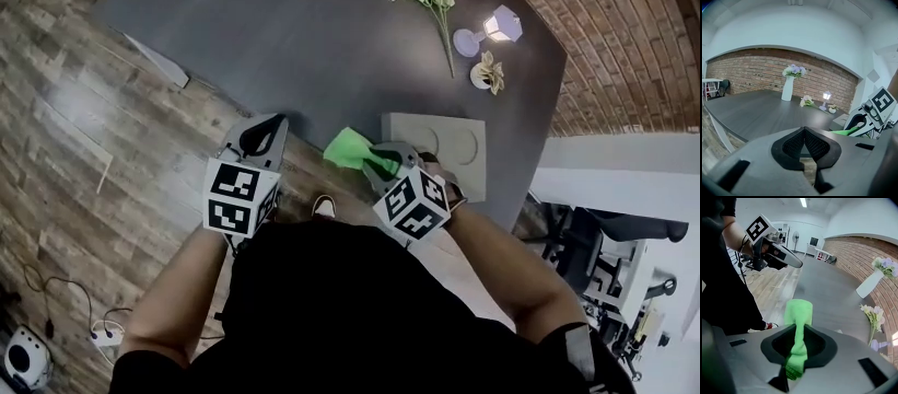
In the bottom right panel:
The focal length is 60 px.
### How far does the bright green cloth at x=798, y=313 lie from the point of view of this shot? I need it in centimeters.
11.8 cm

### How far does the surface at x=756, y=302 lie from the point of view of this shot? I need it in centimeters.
89.9 cm

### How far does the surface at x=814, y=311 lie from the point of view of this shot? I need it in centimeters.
17.6 cm

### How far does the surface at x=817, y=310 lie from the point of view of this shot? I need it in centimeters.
18.2 cm

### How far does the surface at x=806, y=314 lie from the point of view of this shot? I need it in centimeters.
11.7 cm

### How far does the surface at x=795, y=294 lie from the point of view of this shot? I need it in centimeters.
20.5 cm

